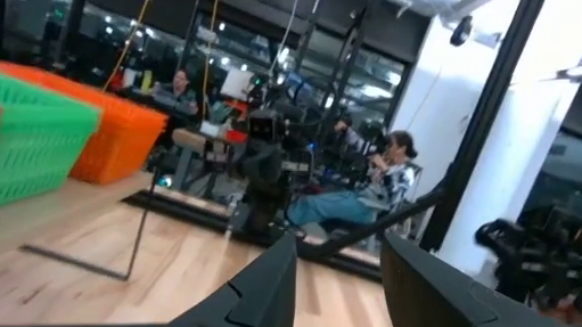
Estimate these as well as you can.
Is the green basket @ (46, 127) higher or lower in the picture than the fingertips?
The green basket @ (46, 127) is higher in the picture.
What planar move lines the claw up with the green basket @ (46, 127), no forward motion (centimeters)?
Move 18.4 cm to the left and 1.0 cm up to align with the green basket.
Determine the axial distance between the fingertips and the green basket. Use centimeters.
14.8 cm ahead.
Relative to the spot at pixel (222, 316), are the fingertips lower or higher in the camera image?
The fingertips are higher in the camera image.
